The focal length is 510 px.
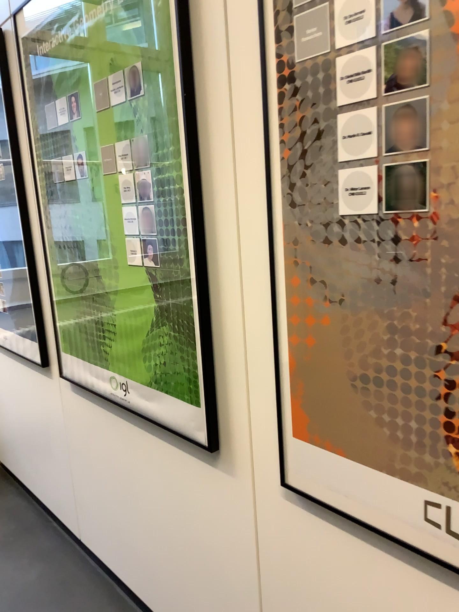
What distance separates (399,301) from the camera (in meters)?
0.81

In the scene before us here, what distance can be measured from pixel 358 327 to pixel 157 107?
2.37 feet

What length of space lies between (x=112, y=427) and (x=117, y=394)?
20 cm

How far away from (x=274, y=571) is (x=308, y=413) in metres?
0.46

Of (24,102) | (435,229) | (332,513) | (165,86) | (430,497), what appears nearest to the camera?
(435,229)

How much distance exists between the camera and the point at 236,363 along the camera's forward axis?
1.19 metres

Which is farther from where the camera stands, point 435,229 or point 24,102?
point 24,102

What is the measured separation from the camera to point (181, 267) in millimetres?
1256

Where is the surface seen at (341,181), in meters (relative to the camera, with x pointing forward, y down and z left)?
(0.86, -0.20, -0.19)

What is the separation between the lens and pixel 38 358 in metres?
2.17

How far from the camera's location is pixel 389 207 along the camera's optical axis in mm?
803

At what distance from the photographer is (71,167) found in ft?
5.31

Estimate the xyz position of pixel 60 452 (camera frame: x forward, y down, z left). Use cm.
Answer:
(221, 66, 73)

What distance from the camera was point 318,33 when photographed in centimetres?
85

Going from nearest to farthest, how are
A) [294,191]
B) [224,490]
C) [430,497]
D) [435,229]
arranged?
[435,229] → [430,497] → [294,191] → [224,490]

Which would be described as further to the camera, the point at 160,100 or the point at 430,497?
the point at 160,100

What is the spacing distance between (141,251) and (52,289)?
0.71 meters

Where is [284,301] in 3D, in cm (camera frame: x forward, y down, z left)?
(102, 0, -11)

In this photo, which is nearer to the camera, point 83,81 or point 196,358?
point 196,358

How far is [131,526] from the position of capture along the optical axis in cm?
179

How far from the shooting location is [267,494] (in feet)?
3.89

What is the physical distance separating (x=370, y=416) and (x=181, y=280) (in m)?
0.58

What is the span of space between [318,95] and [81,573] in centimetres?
204
